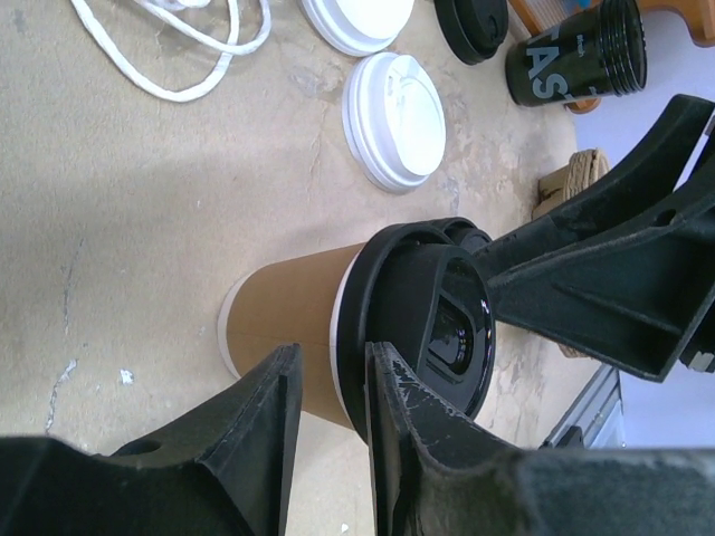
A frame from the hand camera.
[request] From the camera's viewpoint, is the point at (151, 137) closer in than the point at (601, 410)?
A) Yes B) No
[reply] A
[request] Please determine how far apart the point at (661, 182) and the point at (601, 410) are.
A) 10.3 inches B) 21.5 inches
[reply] B
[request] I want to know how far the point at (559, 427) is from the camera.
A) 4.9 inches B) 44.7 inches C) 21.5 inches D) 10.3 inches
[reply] C
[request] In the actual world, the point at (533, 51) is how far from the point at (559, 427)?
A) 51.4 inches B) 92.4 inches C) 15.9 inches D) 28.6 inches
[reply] C
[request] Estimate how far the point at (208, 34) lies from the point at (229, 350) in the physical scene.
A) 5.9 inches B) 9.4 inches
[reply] A
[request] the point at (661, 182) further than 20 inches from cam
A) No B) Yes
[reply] A
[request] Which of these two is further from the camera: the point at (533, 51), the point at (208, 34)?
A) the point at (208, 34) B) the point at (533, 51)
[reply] B
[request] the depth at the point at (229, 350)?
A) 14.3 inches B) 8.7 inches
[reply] B
